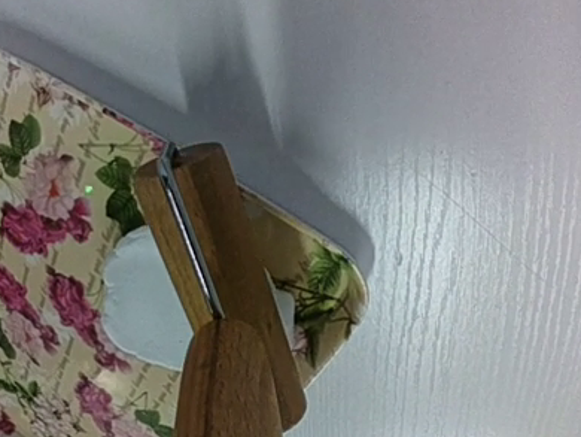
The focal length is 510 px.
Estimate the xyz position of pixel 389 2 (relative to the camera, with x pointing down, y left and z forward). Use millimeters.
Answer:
(-70, -33, 157)

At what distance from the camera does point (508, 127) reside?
0.163m

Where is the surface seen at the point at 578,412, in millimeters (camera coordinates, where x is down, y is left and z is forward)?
(83, -133, 197)

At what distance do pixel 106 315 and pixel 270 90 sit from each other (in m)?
0.127

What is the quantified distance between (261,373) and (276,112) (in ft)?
0.316

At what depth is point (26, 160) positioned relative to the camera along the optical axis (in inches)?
8.61

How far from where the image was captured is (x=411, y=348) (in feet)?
0.680

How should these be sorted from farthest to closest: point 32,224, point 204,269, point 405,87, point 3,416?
point 3,416, point 32,224, point 405,87, point 204,269

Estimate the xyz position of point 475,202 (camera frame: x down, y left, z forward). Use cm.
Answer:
(-0.7, -6.6, 17.6)

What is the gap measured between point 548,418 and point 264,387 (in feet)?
0.514

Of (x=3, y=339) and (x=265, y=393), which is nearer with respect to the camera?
(x=265, y=393)

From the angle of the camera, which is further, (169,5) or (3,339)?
(3,339)

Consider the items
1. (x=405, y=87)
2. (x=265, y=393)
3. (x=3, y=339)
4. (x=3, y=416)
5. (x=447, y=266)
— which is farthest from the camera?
(x=3, y=416)

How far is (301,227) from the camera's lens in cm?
19.1

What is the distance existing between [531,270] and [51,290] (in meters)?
0.227

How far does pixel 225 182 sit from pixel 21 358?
0.220 metres

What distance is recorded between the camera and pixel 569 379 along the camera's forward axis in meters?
0.192

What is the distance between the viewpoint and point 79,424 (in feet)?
0.966

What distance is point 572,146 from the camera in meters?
0.158

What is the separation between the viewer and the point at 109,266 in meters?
0.216

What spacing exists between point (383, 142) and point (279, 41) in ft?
0.164

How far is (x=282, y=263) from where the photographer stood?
0.200 metres

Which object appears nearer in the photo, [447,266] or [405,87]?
[405,87]
